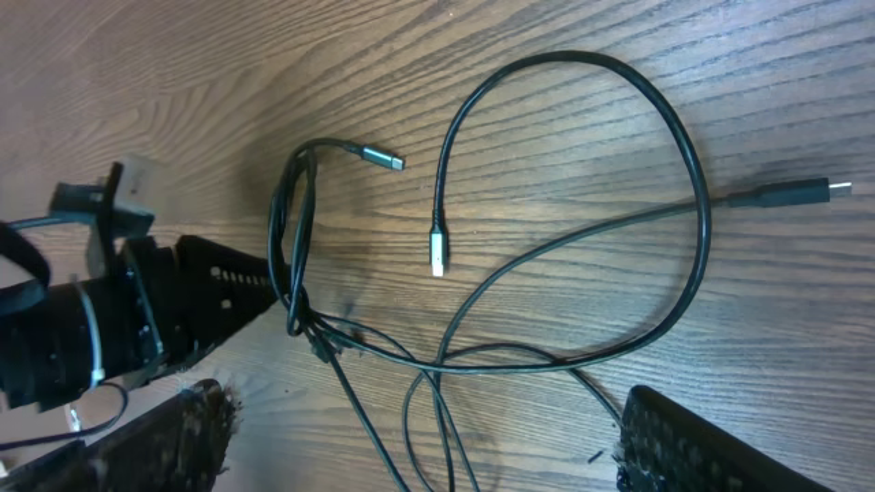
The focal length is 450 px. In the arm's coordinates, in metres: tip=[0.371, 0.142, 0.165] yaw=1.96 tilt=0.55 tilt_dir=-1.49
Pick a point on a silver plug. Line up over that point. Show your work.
Silver plug: pixel (436, 253)
Where the gripper would land: (596, 235)
Gap right in the picture ≈ -0.097 m
Gap up in the picture ≈ -0.024 m
Picture right, in the arm's axes = (cos(yaw), sin(yaw)) = (cos(1.96), sin(1.96)) = (-0.379, 0.925)
Picture up, in the arm's axes = (-sin(yaw), cos(yaw)) = (-0.925, -0.379)
Move = gap right * picture right + gap up * picture up = -0.097 * (-0.379, 0.925) + (-0.024) * (-0.925, -0.379) = (0.059, -0.081) m
New position = tip + move = (0.371, 0.142) + (0.059, -0.081) = (0.430, 0.061) m
Distance to move = sqrt(0.059^2 + (-0.081)^2) = 0.100 m
Lined up already (within 0.02 m)? 0.100 >= 0.02, so no
